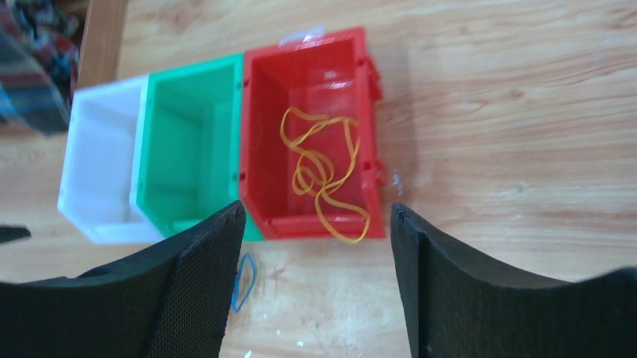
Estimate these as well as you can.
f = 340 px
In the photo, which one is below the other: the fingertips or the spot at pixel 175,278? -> the spot at pixel 175,278
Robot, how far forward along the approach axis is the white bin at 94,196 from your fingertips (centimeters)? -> approx. 15.4 cm
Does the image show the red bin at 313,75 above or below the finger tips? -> above
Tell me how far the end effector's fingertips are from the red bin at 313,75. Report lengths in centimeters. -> approx. 23.5 cm
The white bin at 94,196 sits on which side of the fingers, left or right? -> left
